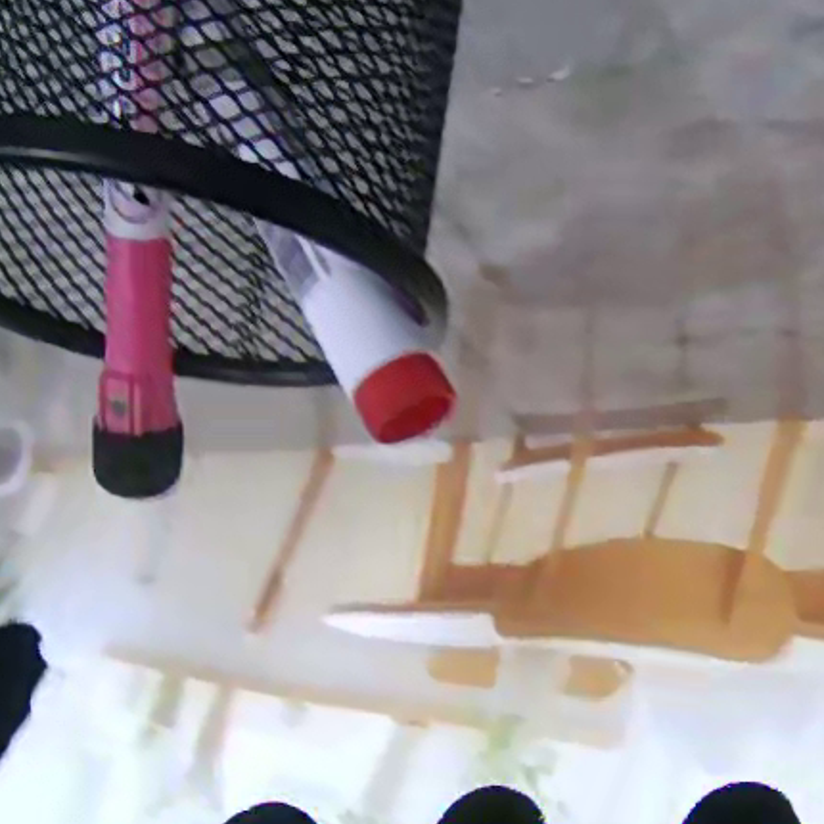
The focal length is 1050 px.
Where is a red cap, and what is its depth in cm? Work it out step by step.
Pixel: (409, 393)
Opposite edges: (362, 420), (447, 377)
Apparent size = √((447 - 362)² + (420 - 377)²) = 95 px
Physical size ≈ 1.4 cm
Distance from the camera = focal length × physical size / apparent size = 1050 × 1.4 / 95 = 15.5 cm
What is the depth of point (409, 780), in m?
0.566
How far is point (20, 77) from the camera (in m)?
0.131
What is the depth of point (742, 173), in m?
0.286
